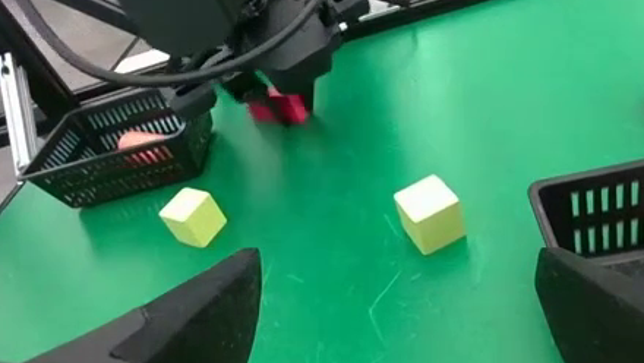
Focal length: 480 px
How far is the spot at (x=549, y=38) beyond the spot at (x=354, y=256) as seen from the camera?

Around 0.111 metres

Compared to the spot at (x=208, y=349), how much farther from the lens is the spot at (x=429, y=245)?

Around 0.194 metres

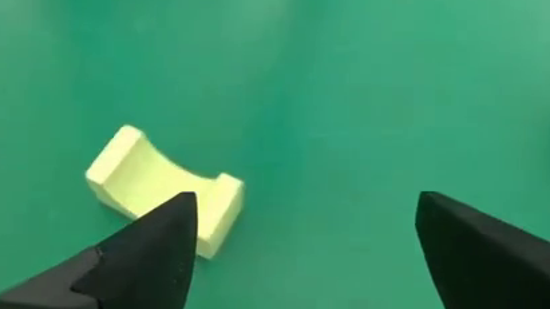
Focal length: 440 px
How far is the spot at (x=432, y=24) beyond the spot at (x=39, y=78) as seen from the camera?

Around 0.041 metres

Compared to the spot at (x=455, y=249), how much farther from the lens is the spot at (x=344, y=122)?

Around 0.146 metres

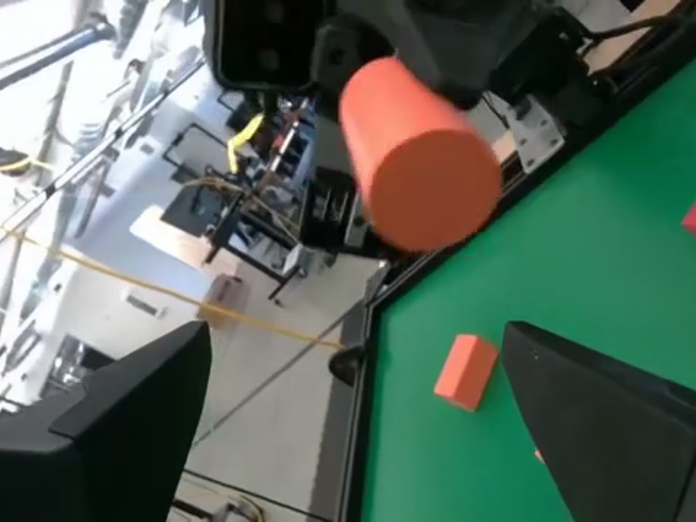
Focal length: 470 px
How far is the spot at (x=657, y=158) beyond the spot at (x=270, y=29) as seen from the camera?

Around 0.221 metres

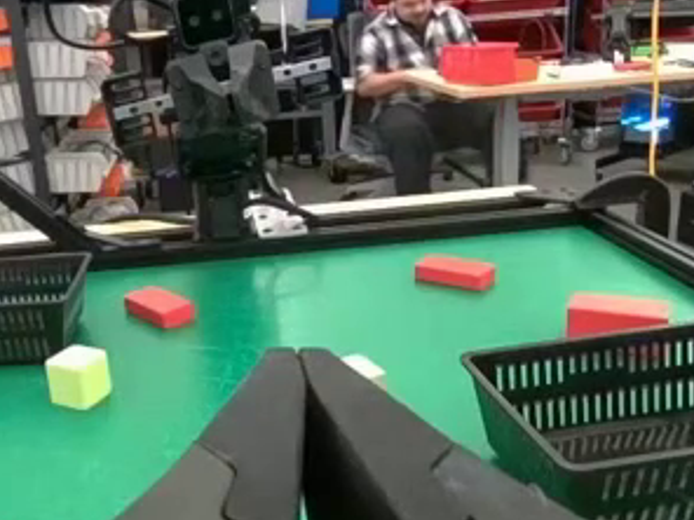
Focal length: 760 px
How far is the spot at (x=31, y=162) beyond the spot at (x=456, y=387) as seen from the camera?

Around 2.138 metres

